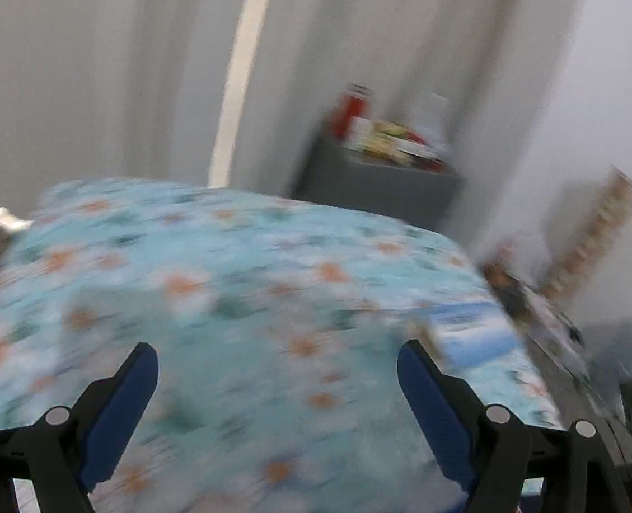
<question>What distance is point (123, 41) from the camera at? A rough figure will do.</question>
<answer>around 0.71 m</answer>
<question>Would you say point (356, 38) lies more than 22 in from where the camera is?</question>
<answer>yes</answer>
